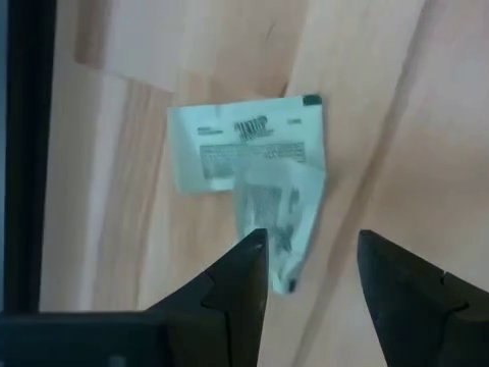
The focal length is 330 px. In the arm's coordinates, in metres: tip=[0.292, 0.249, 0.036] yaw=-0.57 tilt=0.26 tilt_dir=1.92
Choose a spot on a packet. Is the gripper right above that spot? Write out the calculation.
Packet: at (251, 153)
Where the gripper would land: (322, 220)
Gap right in the picture ~ -0.029 m
Gap up in the picture ~ 0.028 m
Picture right, in the arm's axes = (cos(yaw), sin(yaw)) = (cos(-0.57), sin(-0.57)) = (0.842, -0.540)
Picture up, in the arm's axes = (-sin(yaw), cos(yaw)) = (0.540, 0.842)
Move = gap right * picture right + gap up * picture up = -0.029 * (0.842, -0.540) + 0.028 * (0.540, 0.842) = (-0.009, 0.039) m
Goal = tip + move = (0.292, 0.249) + (-0.009, 0.039) = (0.283, 0.288) m
Length of the move = sqrt((-0.009)**2 + 0.039**2) = 0.040 m
Lined up (within 0.02 m)? 0.040 >= 0.02, so no
